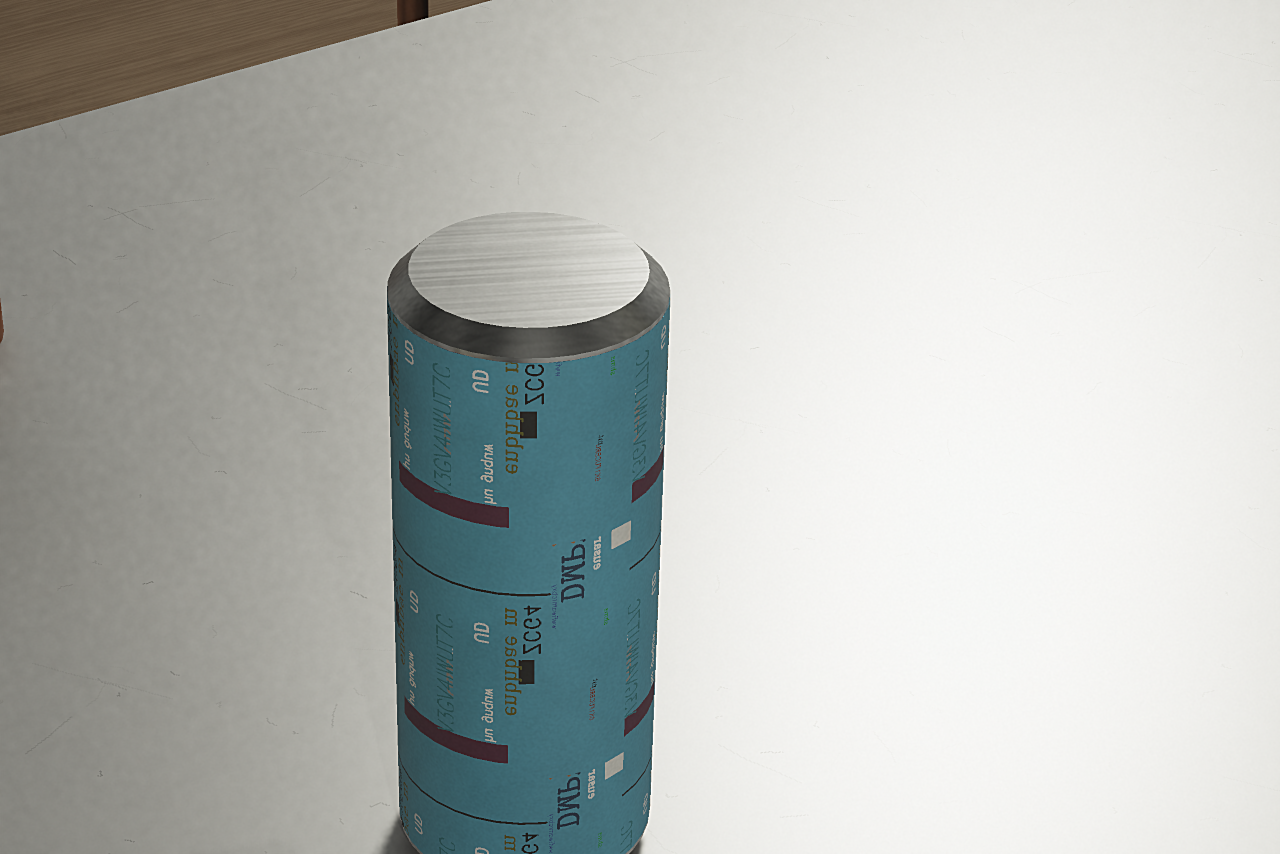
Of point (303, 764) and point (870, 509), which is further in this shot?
point (870, 509)

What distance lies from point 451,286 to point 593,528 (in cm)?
5.3

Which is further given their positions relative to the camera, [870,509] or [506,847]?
[870,509]

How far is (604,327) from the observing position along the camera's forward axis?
1.591ft

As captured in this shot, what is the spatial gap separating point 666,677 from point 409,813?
8.4 cm

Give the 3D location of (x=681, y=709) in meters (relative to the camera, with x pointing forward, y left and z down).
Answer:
(0.605, -0.009, 0.064)

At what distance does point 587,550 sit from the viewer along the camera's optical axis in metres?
0.51

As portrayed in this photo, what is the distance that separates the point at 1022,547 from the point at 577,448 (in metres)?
0.20

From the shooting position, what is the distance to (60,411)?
27.74 inches

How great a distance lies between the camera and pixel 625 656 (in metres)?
0.53

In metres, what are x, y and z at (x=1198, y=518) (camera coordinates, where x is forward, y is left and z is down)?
(0.677, -0.141, 0.023)

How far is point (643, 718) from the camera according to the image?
543 millimetres

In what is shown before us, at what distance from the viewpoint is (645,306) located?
0.49 meters

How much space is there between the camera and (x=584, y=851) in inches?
21.47

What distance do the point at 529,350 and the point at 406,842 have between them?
135mm

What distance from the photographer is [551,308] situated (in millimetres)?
487

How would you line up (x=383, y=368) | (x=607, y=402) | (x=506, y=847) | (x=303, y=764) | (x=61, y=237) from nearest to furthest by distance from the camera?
1. (x=607, y=402)
2. (x=506, y=847)
3. (x=303, y=764)
4. (x=383, y=368)
5. (x=61, y=237)
